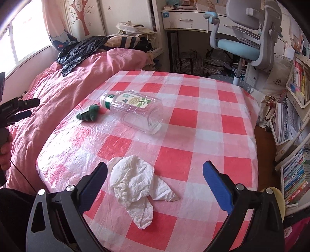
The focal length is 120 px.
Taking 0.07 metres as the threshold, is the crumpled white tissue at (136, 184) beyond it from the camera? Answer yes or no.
yes
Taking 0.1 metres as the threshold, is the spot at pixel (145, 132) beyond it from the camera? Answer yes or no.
yes
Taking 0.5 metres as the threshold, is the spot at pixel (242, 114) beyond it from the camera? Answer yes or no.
no
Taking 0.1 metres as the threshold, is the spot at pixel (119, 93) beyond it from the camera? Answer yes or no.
yes
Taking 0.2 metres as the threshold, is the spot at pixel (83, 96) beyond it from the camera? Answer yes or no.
yes
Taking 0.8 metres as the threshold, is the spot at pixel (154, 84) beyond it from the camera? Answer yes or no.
no
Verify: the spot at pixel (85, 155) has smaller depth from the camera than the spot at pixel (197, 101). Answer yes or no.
yes
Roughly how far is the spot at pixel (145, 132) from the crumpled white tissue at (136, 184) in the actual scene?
0.102 metres
